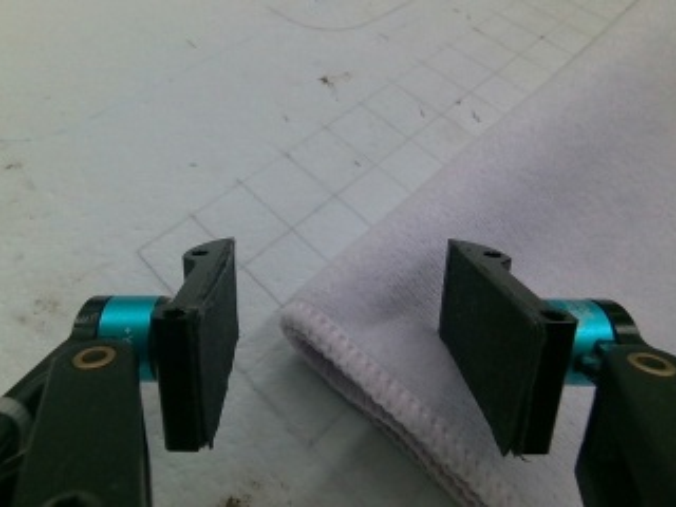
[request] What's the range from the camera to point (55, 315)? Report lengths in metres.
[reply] 0.114 m.
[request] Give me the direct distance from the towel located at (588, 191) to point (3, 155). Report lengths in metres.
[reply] 0.195 m.
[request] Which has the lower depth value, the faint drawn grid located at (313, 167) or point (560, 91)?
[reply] The faint drawn grid located at (313, 167).
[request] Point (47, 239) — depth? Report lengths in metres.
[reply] 0.124 m.
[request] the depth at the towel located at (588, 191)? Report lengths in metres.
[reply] 0.164 m.
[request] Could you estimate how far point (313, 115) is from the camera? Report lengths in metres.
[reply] 0.167 m.
